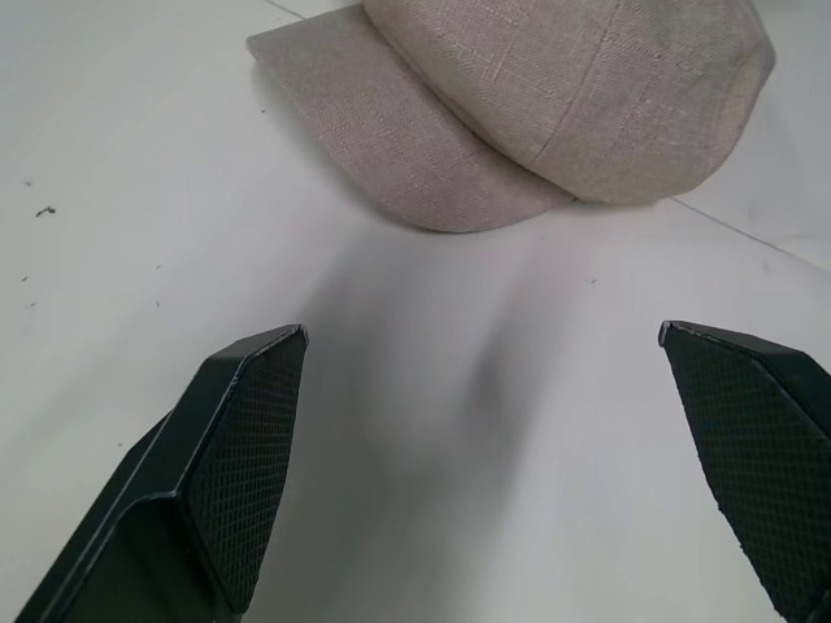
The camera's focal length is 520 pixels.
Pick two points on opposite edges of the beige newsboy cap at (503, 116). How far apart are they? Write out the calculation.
Real span: about 17.4 cm
Edge pixels: (303, 116), (748, 116)
Span in pixels = 748 - 303 = 445 px
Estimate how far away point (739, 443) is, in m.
0.078
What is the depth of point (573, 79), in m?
0.167
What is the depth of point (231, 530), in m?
0.066
